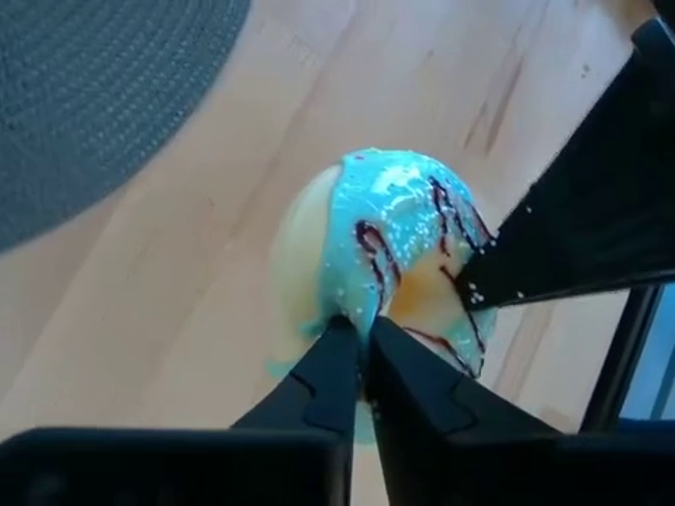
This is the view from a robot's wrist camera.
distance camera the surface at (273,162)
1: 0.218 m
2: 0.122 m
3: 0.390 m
1
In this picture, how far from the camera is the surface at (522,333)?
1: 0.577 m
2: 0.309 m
2
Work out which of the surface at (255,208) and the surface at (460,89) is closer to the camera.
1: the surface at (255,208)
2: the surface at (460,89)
1
